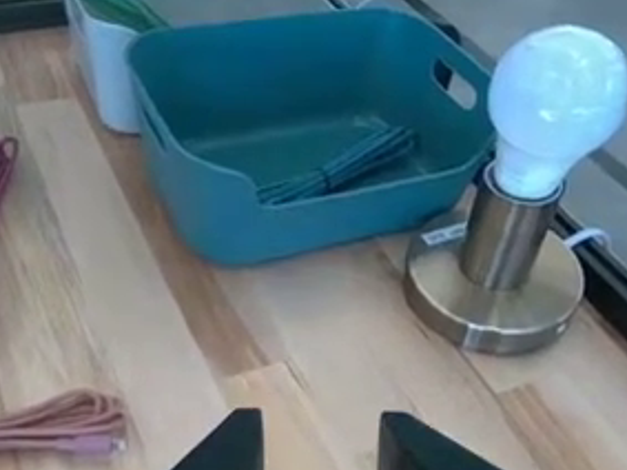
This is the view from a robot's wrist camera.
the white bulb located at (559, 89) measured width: 5 cm
